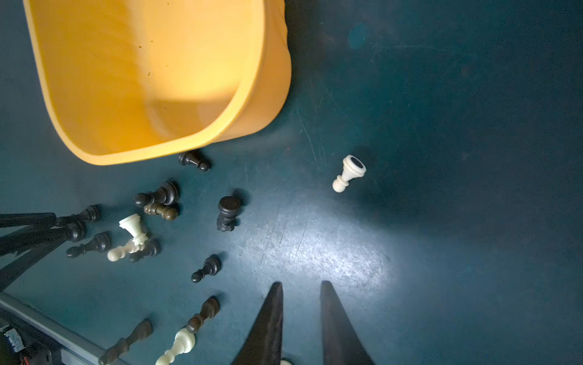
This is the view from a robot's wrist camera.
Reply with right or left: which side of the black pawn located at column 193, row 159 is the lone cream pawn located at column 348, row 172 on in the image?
right
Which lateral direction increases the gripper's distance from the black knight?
right
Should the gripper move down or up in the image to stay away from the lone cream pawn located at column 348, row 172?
down
